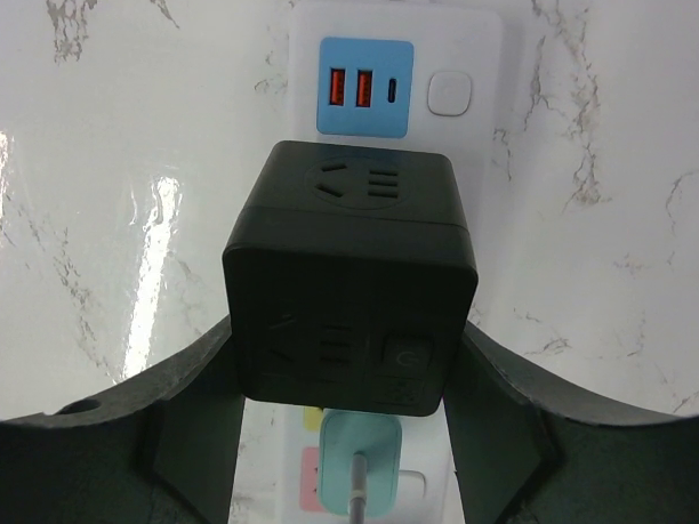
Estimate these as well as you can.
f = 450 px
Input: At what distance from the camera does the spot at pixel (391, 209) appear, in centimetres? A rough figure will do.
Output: 12 cm
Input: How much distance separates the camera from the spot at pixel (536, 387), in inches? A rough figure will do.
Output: 3 in
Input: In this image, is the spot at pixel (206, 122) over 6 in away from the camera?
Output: yes
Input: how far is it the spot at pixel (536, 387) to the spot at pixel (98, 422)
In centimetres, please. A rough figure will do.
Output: 7 cm
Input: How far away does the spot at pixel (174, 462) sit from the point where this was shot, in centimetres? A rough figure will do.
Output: 8 cm
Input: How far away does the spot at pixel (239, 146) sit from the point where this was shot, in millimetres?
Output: 199 mm
